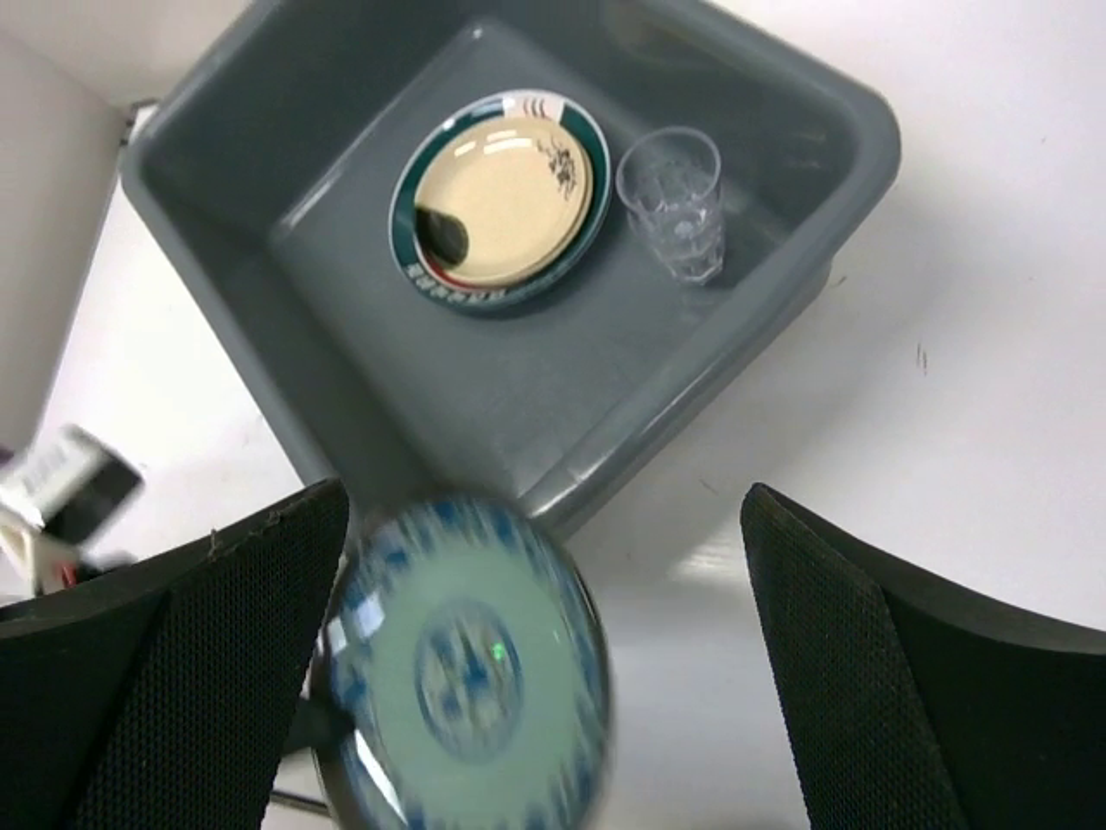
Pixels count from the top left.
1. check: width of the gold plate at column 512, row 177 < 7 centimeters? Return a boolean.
false
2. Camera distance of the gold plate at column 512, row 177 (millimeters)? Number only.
575
